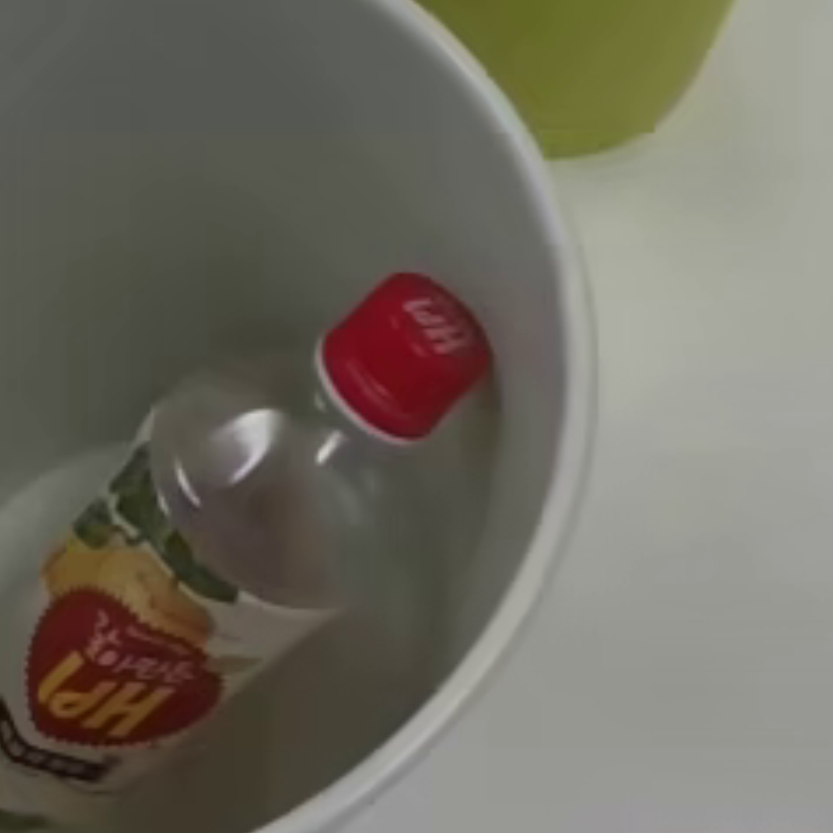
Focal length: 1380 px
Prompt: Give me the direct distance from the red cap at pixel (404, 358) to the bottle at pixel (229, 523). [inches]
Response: 2 in

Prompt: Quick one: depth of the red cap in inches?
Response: 12 in

